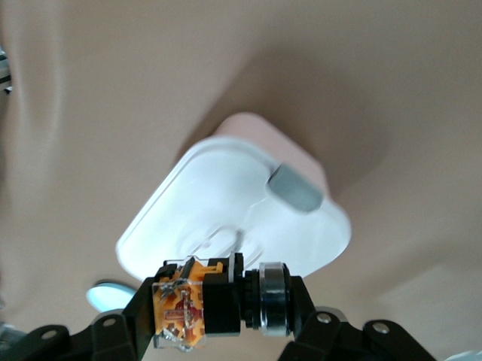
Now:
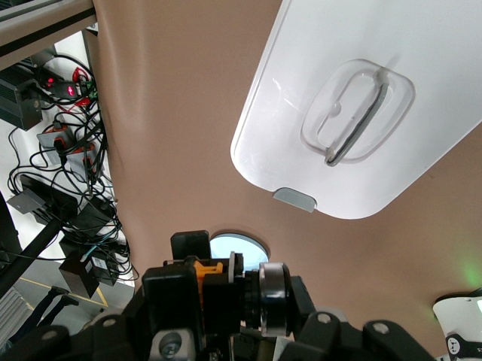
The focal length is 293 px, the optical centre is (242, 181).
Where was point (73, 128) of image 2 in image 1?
out of view
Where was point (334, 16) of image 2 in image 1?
[209, 192]
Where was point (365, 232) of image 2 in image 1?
hidden
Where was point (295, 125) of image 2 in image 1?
[174, 245]
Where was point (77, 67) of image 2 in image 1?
out of view
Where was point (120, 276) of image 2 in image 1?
out of view
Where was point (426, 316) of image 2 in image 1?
out of view
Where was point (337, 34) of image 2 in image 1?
[211, 203]
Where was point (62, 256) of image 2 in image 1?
out of view
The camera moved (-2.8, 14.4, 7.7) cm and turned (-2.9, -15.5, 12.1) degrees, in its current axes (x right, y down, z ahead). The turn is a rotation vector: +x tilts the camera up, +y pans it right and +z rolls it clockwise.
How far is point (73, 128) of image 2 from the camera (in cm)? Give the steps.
Same point in image 1: out of view, so can't triangulate
Depth by eye ≈ 67.5 cm
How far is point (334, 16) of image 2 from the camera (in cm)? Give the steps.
Same point in image 1: (209, 192)
Lens distortion: small
Without the rotation = (209, 192) rotated by (2.9, 15.5, -12.1) degrees = (290, 175)
Parallax in y = 175 − 16 = 159 px
Pixels from centre = 175 − 181 = -6 px
Depth = (focal length × move down − pixels from centre × move ahead) / parallax = (293 × 14.4 − (-6) × 7.7) / 159 = (4219.2 − (-46.2)) / 159 = 4265.4 / 159 = 26.8 cm
